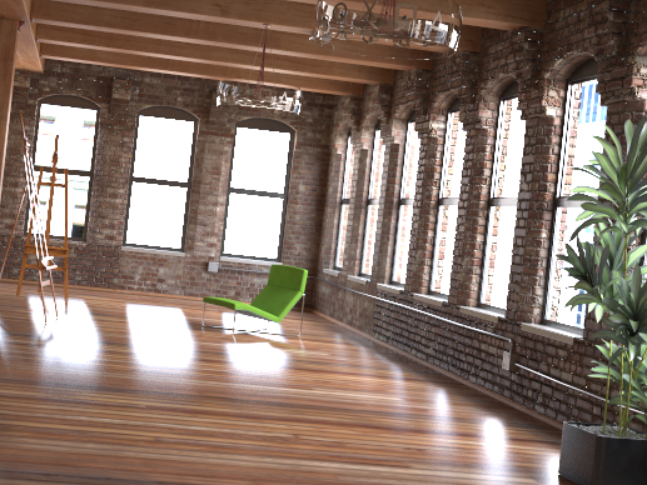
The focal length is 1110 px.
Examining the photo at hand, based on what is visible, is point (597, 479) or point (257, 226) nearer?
point (597, 479)

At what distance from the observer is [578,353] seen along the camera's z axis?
325 inches

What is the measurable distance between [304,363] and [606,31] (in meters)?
4.24

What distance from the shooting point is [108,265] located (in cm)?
1625

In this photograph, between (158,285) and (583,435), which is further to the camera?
(158,285)

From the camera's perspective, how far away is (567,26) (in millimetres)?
8905

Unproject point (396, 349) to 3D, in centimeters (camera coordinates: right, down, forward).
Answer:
(80, 119, 1249)

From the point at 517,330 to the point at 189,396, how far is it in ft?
9.86

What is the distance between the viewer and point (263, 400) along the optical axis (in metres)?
7.99

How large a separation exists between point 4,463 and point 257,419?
89.9 inches

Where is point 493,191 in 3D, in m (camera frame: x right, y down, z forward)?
(1.60, -0.48, 10.67)

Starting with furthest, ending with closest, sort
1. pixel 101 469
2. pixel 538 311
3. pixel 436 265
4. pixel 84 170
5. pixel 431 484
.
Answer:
pixel 84 170
pixel 436 265
pixel 538 311
pixel 431 484
pixel 101 469

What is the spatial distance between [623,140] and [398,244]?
5708 millimetres

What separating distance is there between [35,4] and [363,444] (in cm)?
660

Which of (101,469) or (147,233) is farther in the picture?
(147,233)

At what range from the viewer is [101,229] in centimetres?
1622

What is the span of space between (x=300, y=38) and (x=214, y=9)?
6.04 ft

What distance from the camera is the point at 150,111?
16448 mm

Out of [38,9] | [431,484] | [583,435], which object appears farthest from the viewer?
[38,9]

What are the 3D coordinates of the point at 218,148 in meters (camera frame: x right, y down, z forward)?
(-1.58, -1.42, 16.55)

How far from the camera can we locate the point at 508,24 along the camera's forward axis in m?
9.30

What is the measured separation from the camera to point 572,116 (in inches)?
361

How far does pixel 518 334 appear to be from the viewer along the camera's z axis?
30.6ft
